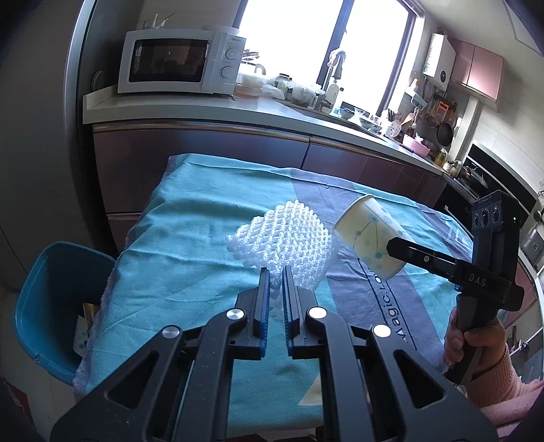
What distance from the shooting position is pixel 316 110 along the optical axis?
3.756ft

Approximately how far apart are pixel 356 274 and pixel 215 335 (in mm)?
251

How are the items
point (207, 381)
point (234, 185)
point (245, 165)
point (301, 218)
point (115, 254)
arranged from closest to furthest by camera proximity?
point (207, 381) → point (301, 218) → point (234, 185) → point (245, 165) → point (115, 254)

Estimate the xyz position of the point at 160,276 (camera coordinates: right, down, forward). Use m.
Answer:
(-0.116, 0.059, 0.188)

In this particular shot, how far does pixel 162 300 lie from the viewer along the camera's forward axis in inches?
6.65

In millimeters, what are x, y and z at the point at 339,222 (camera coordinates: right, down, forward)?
(63, 3, 194)

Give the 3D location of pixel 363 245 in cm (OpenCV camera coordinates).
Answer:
(8.5, 2.4, 18.6)

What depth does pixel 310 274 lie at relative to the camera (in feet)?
0.516

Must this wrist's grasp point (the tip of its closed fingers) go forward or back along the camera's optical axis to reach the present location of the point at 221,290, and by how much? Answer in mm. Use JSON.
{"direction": "forward", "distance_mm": 70}

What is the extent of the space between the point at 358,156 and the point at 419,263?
31.25 inches

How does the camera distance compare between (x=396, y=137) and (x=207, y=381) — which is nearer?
(x=207, y=381)

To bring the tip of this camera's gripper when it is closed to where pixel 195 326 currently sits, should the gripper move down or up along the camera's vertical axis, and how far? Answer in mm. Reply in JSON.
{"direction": "down", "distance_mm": 61}

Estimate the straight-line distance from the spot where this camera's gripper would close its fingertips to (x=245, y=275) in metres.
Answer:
0.102

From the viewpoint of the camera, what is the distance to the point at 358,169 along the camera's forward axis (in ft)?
2.911

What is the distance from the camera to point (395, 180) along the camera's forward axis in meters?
1.068

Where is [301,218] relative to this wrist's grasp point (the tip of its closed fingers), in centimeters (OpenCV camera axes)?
(2.4, -3.6, 5.6)

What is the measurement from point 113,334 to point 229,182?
30.2cm

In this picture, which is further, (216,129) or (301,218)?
(216,129)

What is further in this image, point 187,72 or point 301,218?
point 187,72

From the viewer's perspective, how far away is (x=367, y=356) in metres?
0.061

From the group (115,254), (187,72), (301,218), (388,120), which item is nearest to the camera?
(301,218)

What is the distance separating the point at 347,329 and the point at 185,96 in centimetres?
76.0

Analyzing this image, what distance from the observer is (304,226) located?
18.2 centimetres

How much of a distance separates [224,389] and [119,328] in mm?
155

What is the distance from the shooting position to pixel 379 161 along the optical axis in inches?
35.95

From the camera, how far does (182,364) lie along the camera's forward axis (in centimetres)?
6.0
